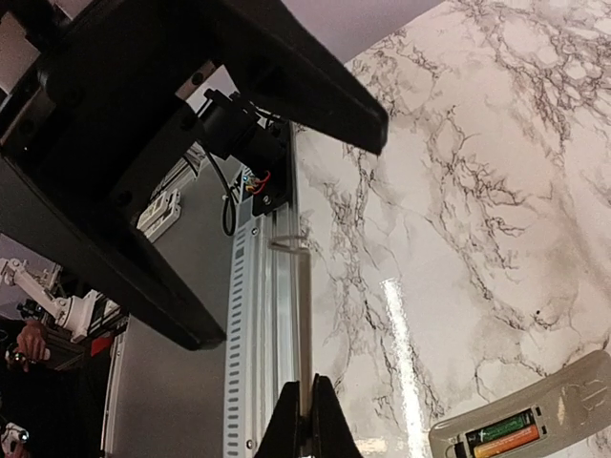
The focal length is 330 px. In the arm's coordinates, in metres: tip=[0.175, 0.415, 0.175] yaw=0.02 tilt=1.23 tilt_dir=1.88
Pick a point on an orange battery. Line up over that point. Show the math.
Orange battery: pixel (520, 438)
Going straight down, the gripper lands at: (447, 407)
Error right in the picture ~ 0.050 m
Error up in the picture ~ -0.034 m
Picture right, in the arm's axes = (cos(yaw), sin(yaw)) = (cos(0.02), sin(0.02)) = (1.000, 0.020)
Picture up, in the arm's axes = (-sin(yaw), cos(yaw)) = (-0.020, 1.000)
Move = error right * picture right + error up * picture up = 0.050 * (1.000, 0.020) + (-0.034) * (-0.020, 1.000) = (0.051, -0.033) m
Goal = tip + move = (0.175, 0.415) + (0.051, -0.033) = (0.226, 0.382) m
Distance to move = sqrt(0.051**2 + (-0.033)**2) = 0.061 m
Lined up to begin with (within 0.02 m)? 0.061 >= 0.02, so no
